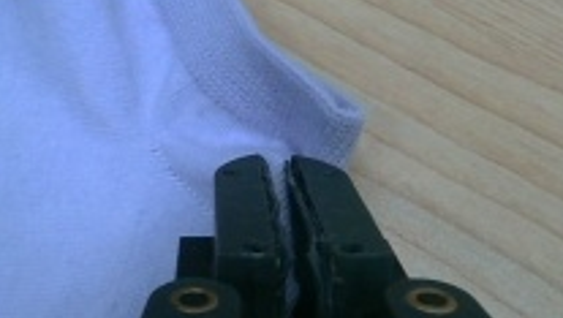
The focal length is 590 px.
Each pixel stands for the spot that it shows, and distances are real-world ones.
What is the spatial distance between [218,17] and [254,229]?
47mm

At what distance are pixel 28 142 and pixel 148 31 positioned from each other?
32 mm

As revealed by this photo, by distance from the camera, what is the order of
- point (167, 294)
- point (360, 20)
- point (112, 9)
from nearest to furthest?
point (167, 294) < point (112, 9) < point (360, 20)

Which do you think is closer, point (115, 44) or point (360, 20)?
point (115, 44)

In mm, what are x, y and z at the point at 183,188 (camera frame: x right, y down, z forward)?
(-16, 5, 96)

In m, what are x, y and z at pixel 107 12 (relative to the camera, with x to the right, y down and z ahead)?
(-0.035, -0.029, 0.115)

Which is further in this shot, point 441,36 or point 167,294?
point 441,36

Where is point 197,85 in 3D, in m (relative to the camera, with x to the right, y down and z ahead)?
(-0.015, -0.013, 0.106)

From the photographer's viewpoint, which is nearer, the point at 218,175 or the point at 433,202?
the point at 218,175

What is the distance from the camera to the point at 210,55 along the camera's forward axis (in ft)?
0.351

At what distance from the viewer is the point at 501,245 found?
0.114 meters

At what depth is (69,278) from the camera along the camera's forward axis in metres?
0.089

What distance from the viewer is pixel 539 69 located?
13.2cm

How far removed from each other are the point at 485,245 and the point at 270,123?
47 mm

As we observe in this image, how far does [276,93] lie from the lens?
0.330 feet

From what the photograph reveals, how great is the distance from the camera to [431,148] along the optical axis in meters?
0.123

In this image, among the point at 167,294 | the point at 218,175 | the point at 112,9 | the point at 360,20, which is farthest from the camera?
the point at 360,20

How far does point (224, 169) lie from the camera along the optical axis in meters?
0.095

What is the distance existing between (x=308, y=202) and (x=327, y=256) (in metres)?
0.013

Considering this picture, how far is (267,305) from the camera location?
7.5cm

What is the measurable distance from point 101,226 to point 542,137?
88 millimetres

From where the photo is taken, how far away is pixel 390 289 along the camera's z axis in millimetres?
73
